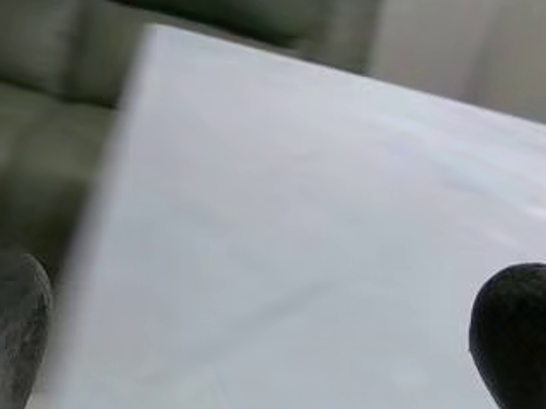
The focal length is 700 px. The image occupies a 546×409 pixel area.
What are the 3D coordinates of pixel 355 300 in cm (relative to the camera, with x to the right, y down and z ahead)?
(4.0, 4.7, 33.6)

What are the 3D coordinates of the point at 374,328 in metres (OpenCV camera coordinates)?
(0.046, 0.056, 0.316)

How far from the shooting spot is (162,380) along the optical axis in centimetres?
23.3

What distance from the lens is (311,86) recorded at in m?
0.778

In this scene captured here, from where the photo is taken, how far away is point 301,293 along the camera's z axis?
0.325 meters

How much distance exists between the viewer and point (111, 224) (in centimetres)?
33.2

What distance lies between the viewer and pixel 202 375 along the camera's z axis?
0.243 m

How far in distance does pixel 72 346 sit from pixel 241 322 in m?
0.075

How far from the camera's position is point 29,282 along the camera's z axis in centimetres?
9.0

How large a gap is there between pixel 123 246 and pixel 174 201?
72 mm

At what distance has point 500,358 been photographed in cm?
9.7

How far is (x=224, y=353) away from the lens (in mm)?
261

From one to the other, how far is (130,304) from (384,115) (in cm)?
55.0

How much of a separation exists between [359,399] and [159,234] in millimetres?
131

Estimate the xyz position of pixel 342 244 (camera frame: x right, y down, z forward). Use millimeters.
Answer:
(39, 23, 397)

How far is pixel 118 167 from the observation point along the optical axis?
15.92 inches
